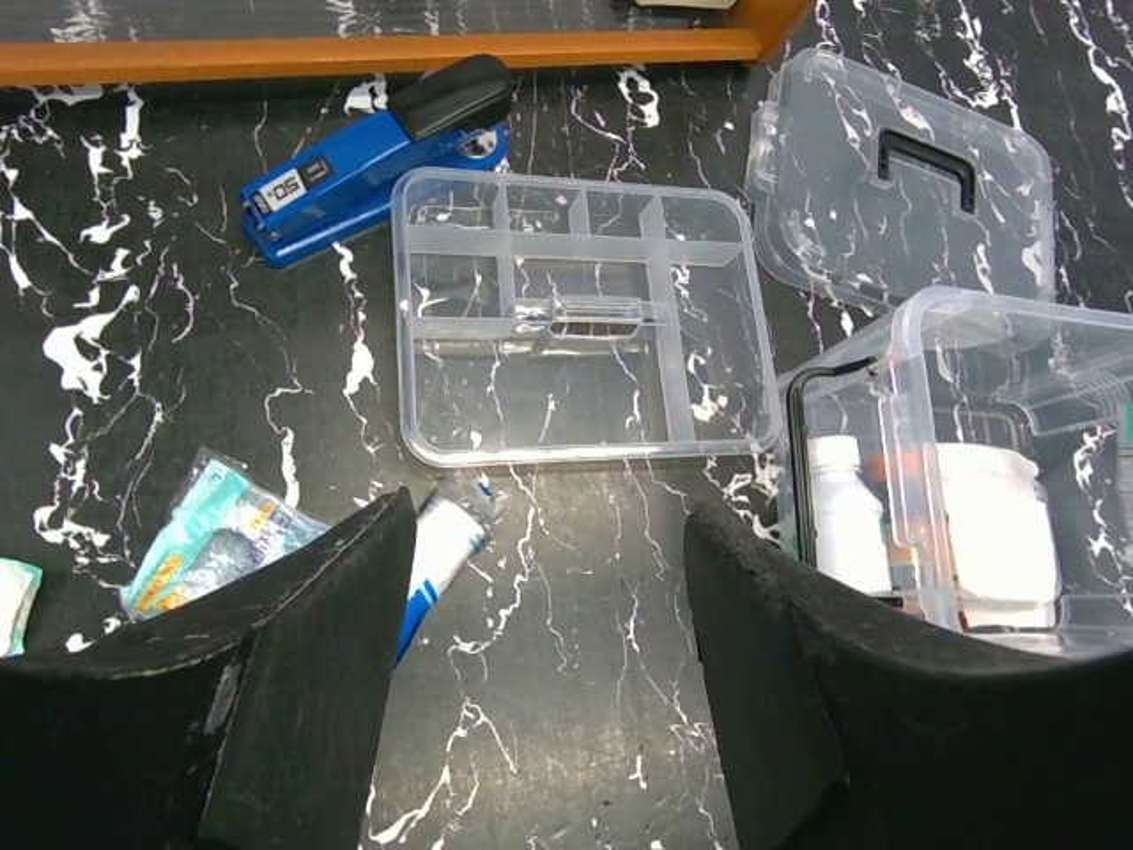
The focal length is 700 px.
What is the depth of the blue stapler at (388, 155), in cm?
34.8
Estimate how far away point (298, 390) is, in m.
0.338
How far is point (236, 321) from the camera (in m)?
0.337
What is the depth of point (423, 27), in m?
0.405
